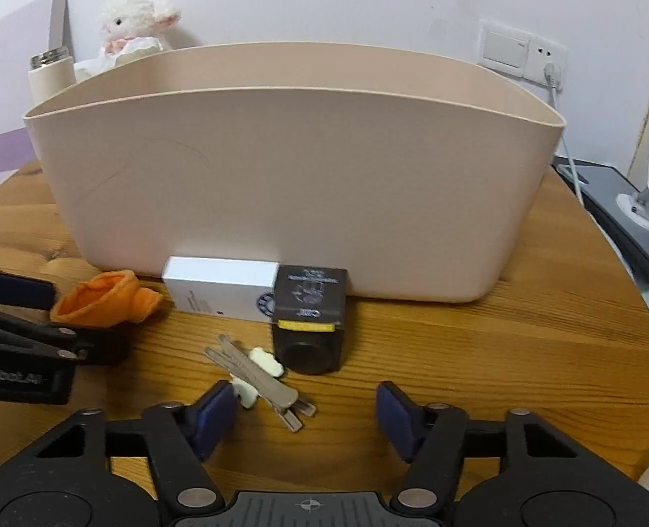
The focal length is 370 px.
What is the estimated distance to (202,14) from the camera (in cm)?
53.8

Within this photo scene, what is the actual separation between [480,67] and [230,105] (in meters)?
0.230

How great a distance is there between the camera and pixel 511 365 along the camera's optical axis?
0.182 metres

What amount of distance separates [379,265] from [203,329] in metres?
0.099

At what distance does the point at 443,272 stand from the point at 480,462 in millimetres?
96

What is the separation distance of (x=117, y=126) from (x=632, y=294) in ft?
1.233

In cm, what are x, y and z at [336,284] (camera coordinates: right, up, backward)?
(0.6, -1.0, -17.7)

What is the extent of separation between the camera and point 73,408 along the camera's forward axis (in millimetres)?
146

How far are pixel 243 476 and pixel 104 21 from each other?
26.87 inches

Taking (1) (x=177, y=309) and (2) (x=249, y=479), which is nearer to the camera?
(2) (x=249, y=479)

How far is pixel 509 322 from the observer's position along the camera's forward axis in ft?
0.677

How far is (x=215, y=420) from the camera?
0.104 m

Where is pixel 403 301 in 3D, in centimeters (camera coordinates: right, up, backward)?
(4.6, -2.2, -21.4)

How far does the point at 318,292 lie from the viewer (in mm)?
171

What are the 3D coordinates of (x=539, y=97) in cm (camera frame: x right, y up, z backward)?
(39.6, 31.8, -56.0)

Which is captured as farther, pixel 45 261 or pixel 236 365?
pixel 45 261

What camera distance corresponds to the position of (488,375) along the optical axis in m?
0.177

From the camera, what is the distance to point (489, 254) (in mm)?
179

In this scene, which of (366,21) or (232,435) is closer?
(232,435)

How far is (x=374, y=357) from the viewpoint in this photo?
18.3cm

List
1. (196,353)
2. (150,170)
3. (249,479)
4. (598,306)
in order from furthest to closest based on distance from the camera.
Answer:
(598,306), (196,353), (150,170), (249,479)

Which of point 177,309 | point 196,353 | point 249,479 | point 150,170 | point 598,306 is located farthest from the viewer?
point 598,306

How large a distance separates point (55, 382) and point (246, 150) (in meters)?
0.117
